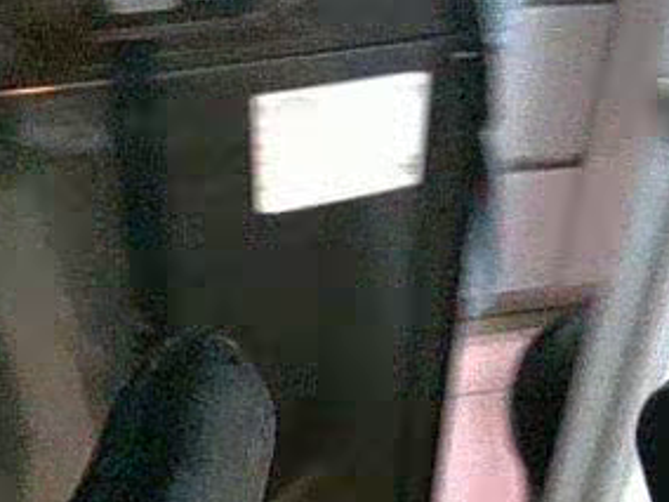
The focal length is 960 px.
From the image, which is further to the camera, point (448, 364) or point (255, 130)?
point (448, 364)

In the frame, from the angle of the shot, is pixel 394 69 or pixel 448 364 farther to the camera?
pixel 448 364

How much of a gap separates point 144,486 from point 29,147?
0.27 m

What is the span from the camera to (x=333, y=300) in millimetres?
395

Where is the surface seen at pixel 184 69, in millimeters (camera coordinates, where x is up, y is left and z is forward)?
(59, 49, 323)

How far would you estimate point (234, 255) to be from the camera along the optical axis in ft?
1.20

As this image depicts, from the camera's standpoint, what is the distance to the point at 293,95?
0.34 metres

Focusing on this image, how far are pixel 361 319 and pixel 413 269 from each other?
31mm

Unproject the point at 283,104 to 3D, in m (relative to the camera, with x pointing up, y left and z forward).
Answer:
(0.050, 0.017, 0.339)

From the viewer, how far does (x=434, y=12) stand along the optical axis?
0.34 m

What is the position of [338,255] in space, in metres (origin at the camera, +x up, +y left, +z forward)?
(-0.002, -0.002, 0.383)

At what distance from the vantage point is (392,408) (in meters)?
0.45

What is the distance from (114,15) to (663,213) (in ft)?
0.64

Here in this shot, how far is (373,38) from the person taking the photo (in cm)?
33.5

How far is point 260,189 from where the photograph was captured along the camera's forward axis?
0.35 m

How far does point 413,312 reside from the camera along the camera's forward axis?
0.41 metres

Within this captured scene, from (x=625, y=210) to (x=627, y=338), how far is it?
0.05 metres

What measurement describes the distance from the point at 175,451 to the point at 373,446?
392 mm

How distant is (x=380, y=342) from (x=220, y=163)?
0.392 feet

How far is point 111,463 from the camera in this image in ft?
0.25
